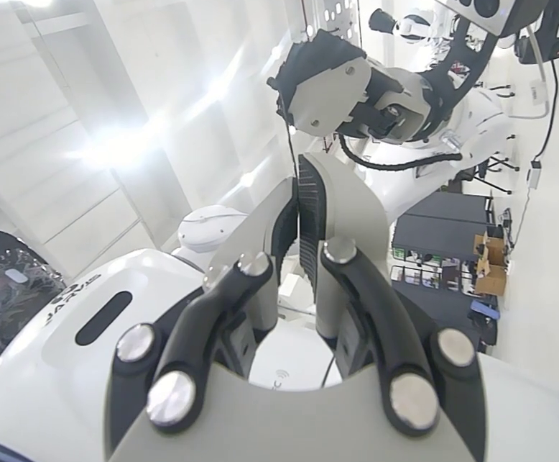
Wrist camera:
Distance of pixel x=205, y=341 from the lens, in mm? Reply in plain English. The camera is separated from pixel x=205, y=341 by 71 mm.
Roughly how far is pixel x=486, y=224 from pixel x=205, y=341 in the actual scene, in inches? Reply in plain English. The distance from pixel x=486, y=224 to pixel x=205, y=341 is 198.2 in.
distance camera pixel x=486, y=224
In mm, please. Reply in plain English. The depth of pixel x=486, y=224 is 4232 mm.
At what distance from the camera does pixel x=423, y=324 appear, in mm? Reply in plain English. From where the picture was taken, pixel x=423, y=324 is about 76 mm away.
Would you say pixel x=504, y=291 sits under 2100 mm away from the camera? no
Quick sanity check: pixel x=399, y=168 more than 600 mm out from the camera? no
